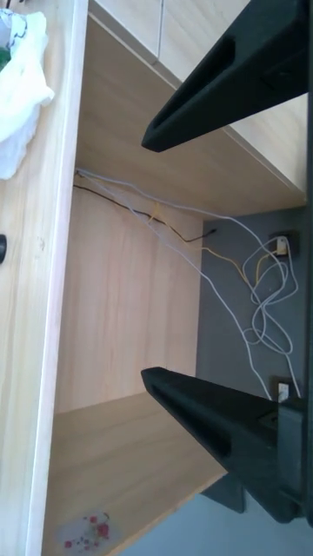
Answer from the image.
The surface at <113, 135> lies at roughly 0.679m from the camera.
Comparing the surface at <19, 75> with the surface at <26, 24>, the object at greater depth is the surface at <26, 24>.
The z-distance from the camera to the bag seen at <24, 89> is 0.346m.
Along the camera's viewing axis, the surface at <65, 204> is 0.340m out.
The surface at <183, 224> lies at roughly 1.227m from the camera.
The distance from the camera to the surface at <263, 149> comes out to 0.743m.
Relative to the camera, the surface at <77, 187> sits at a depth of 0.869m.
